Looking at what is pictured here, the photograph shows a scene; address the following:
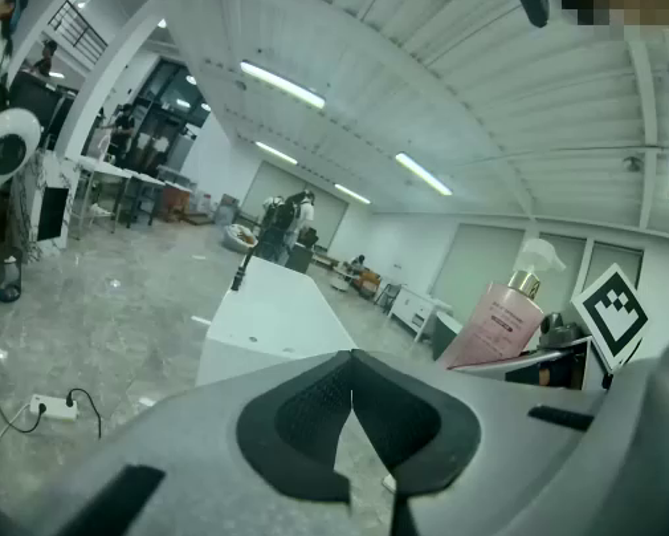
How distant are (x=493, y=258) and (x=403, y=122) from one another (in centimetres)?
283.4

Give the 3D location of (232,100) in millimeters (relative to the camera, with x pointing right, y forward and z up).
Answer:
(-2319, 3320, 3658)

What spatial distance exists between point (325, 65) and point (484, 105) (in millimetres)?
1927

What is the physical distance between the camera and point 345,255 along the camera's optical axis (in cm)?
659.8

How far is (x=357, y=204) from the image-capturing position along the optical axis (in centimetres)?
653.8

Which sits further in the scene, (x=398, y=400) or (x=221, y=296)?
(x=221, y=296)

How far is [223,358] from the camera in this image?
71.9 centimetres

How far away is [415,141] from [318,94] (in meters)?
1.574

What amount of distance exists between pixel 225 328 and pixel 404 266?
4764 mm

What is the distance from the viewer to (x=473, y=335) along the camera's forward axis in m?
0.161

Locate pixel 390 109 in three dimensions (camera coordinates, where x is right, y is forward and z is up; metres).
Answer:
(0.732, 2.151, 2.112)

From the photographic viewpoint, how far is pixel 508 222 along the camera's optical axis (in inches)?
114.98

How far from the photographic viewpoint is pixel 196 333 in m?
1.380

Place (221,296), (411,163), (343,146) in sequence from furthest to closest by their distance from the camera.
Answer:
1. (343,146)
2. (411,163)
3. (221,296)

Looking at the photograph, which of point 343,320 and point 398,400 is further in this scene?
point 343,320

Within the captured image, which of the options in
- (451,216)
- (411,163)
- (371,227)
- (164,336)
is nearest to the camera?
(164,336)

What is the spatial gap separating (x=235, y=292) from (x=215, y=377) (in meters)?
0.506

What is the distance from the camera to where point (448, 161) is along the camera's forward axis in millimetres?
2609

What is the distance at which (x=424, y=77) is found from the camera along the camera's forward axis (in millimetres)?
1360

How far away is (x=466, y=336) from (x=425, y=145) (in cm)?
329.5

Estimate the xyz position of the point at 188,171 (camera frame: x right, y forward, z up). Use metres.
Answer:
(-4.731, 5.240, 2.997)

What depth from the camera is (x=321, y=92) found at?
2338 millimetres

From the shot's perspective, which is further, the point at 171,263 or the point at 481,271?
the point at 481,271
